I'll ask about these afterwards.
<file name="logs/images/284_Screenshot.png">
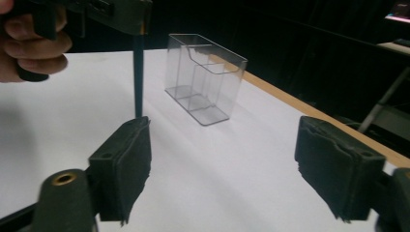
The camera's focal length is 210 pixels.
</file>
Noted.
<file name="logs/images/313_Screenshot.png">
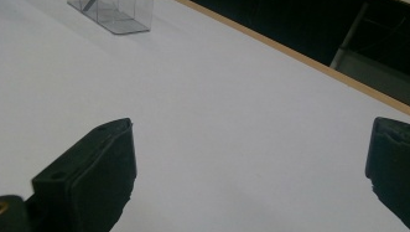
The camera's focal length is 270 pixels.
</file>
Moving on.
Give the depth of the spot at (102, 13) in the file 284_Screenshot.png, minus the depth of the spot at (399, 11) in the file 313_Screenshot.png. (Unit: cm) -75.7 cm
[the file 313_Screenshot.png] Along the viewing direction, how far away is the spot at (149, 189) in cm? 18.2 cm
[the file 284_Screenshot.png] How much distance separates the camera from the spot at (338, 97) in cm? 157.9 cm
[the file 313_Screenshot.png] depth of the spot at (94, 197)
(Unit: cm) 6.9 cm
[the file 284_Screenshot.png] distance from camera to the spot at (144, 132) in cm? 8.1 cm
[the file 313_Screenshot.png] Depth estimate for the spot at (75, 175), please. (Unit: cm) 6.3 cm
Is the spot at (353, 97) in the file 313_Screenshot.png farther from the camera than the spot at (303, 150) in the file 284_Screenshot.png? yes
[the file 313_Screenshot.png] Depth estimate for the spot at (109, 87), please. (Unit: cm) 26.4 cm
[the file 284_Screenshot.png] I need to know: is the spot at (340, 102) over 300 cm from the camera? no
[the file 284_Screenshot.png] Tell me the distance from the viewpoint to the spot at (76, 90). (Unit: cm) 33.2 cm
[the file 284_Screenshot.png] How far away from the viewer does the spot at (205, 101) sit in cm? 29.5 cm
